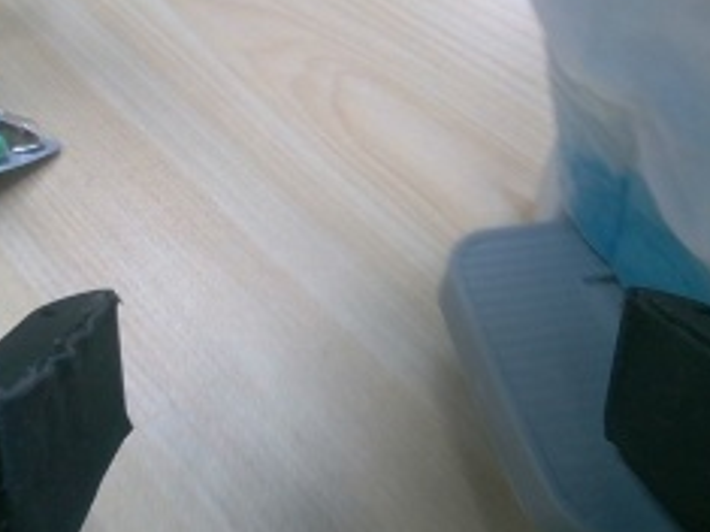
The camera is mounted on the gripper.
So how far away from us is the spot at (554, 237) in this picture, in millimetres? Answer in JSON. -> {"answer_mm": 136}
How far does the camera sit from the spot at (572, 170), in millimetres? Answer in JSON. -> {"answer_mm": 133}
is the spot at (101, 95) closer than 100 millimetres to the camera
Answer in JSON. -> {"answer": false}
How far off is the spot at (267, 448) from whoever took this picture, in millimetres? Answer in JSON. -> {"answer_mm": 139}
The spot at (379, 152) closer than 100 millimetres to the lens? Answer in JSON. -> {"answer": false}
